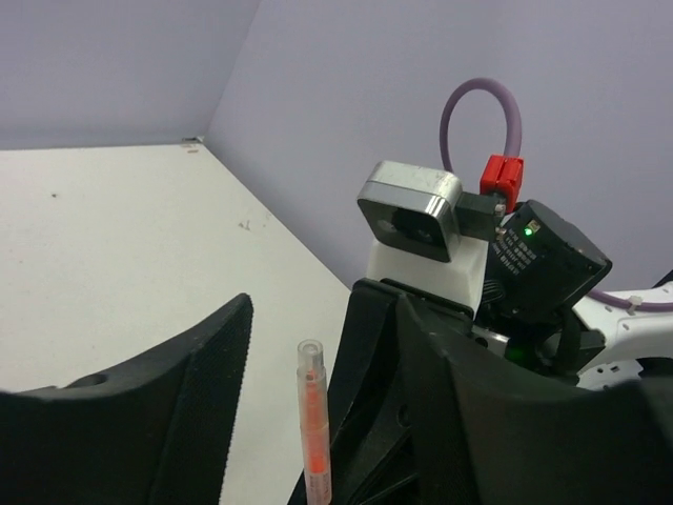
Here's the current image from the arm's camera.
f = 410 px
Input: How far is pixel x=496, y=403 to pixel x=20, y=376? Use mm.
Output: 505 mm
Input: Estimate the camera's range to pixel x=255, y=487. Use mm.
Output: 454 mm
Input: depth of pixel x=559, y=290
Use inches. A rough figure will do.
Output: 9 in
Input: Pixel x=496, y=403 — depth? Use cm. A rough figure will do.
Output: 6 cm
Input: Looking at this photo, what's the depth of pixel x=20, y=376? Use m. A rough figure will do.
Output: 0.41 m
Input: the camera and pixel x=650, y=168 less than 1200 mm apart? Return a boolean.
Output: true
